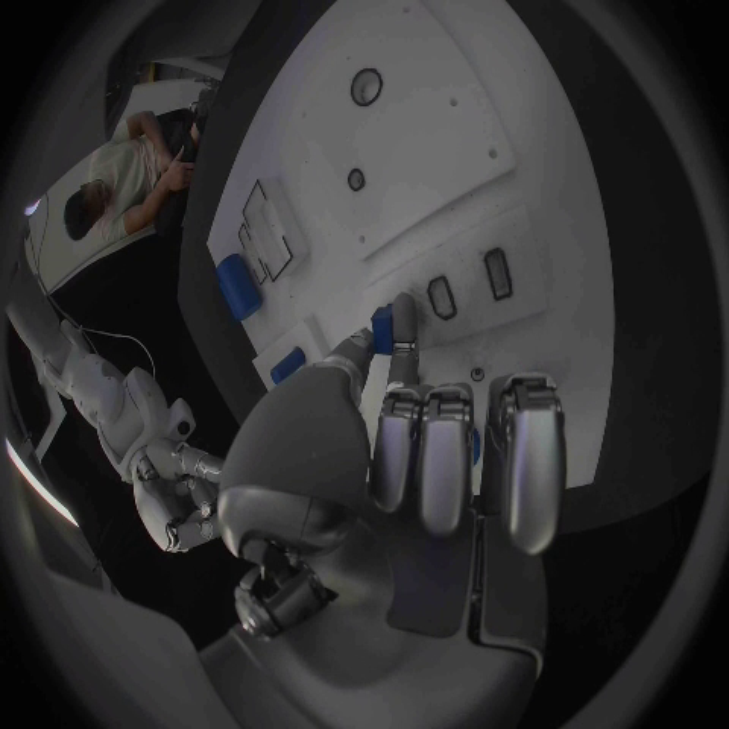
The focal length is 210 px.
Checking: how far is the spot at pixel (249, 321) from the spot at pixel (407, 239)?
A) 0.501 metres B) 0.051 metres C) 0.233 metres D) 0.109 metres
-> C) 0.233 metres
What's the distance from my viewpoint to the spot at pixel (249, 321)?
A) 0.517 metres B) 0.259 metres
-> B) 0.259 metres
Distance of the spot at pixel (498, 274) relative to the spot at pixel (278, 350)?
A) 0.511 metres B) 0.222 metres C) 0.147 metres D) 0.337 metres
-> B) 0.222 metres
